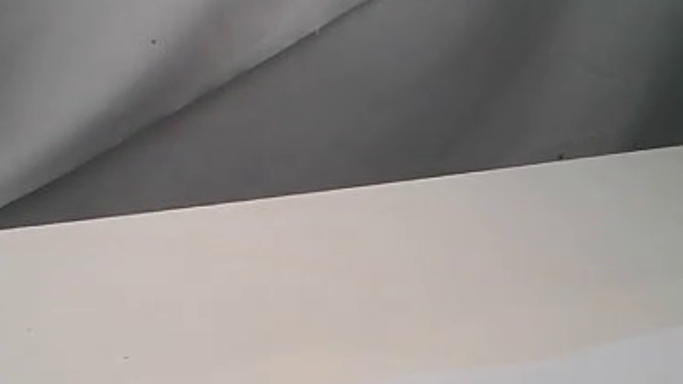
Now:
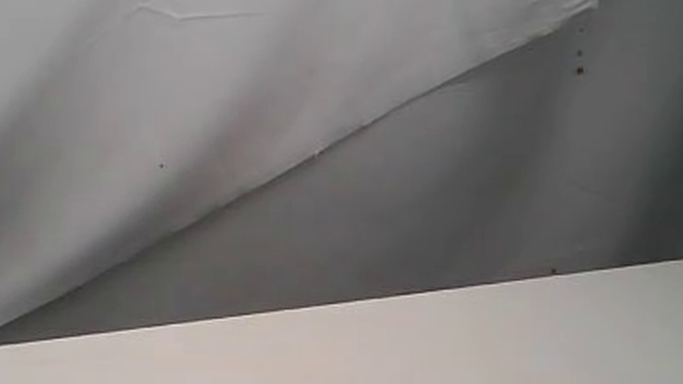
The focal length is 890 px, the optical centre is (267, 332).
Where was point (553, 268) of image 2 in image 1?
[560, 154]
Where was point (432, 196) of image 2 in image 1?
[438, 76]
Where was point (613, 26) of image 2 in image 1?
out of view
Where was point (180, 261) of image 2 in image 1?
[176, 145]
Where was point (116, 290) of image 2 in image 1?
[111, 175]
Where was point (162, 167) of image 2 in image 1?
[156, 43]
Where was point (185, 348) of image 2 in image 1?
[183, 234]
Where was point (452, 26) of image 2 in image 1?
out of view
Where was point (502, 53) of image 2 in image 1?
out of view
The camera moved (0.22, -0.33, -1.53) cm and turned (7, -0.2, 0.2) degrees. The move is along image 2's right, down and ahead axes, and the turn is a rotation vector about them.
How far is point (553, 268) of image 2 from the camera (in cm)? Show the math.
In image 1: (560, 154)
Lens distortion: small
Without the rotation = (560, 154) rotated by (-7, 0.2, -0.2) degrees = (558, 264)
Shift in x = 558 - 553 = 5 px, too small to triangulate
Depth ≈ 126.7 cm
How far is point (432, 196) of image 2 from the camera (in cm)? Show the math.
In image 1: (438, 76)
Lens distortion: small
Without the rotation = (438, 76) rotated by (-7, 0.2, -0.2) degrees = (436, 190)
Shift in y = 190 - 196 = -6 px, too small to triangulate
Depth ≈ 116.2 cm
